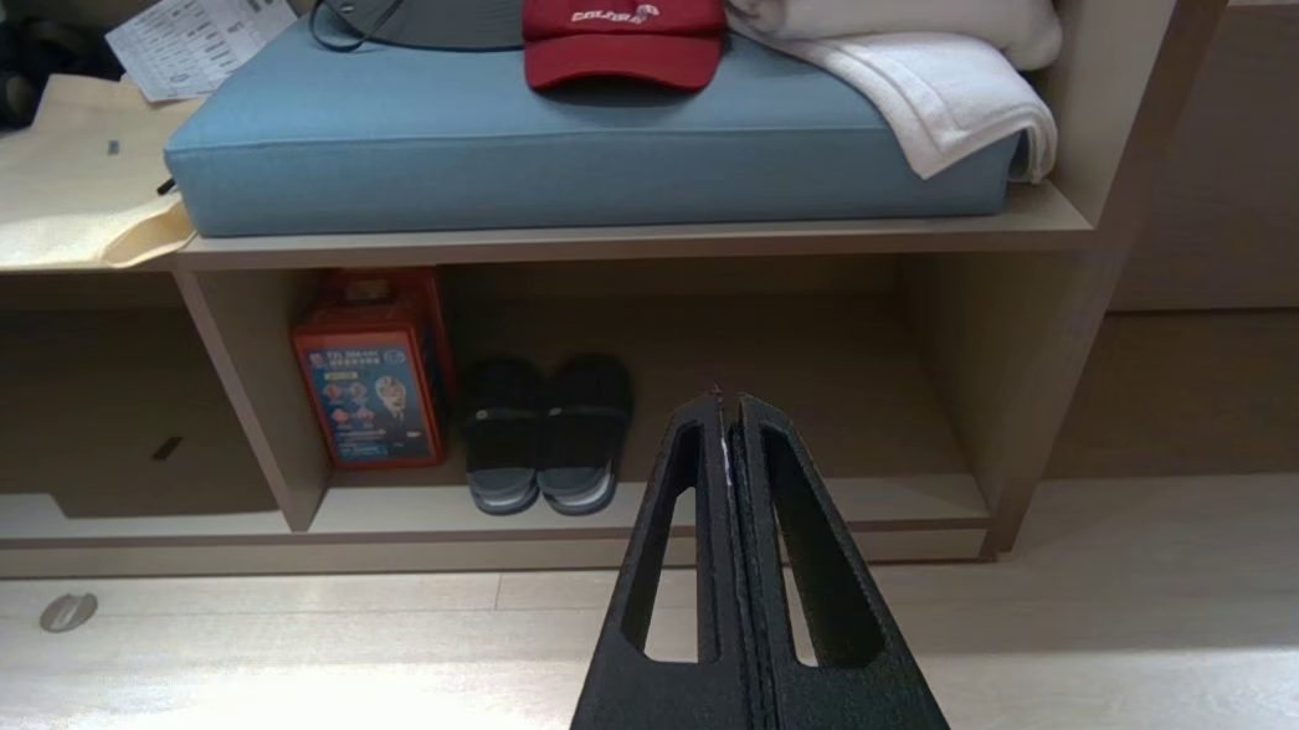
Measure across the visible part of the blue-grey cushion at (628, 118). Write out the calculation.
Real span ≈ 57.7 cm
Edges: (177, 131), (876, 112)
Span in pixels = √((876 − 177)² + (131 − 112)²) = 699 px
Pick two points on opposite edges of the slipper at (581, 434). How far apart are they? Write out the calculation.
Real span ≈ 10.3 cm
Edges: (542, 428), (624, 441)
Span in pixels = √((624 − 542)² + (441 − 428)²) = 83 px
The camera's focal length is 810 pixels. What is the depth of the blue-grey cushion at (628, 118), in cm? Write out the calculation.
Distance = focal length × real span ÷ span in pixels = 810 × 57.7 ÷ 699 = 66.9 cm
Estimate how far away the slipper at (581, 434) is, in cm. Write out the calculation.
Distance = focal length × real span ÷ span in pixels = 810 × 10.3 ÷ 83 = 100.5 cm
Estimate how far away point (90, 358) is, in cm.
118.1
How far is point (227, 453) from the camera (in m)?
1.022
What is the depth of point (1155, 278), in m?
1.303
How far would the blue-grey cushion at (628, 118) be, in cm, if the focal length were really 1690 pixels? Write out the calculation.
Distance = focal length × real span ÷ span in pixels = 1690 × 57.7 ÷ 699 = 139.5 cm
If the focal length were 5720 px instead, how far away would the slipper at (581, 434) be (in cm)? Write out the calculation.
Distance = focal length × real span ÷ span in pixels = 5720 × 10.3 ÷ 83 = 709.8 cm
